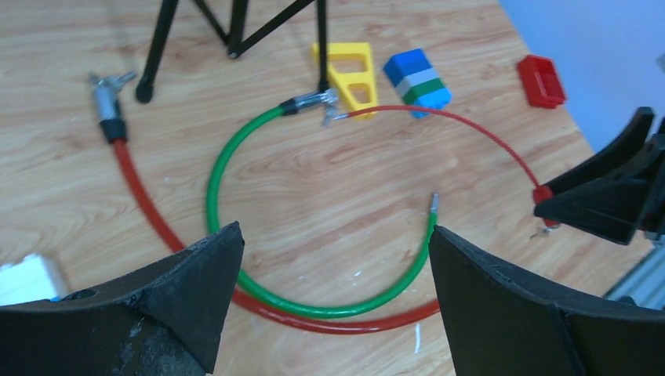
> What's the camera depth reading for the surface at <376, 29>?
56.6 cm
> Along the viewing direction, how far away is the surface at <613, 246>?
59.4 cm
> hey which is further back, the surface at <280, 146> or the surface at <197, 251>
The surface at <280, 146>
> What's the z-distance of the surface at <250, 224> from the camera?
38.3 cm
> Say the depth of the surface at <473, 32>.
66.0 cm
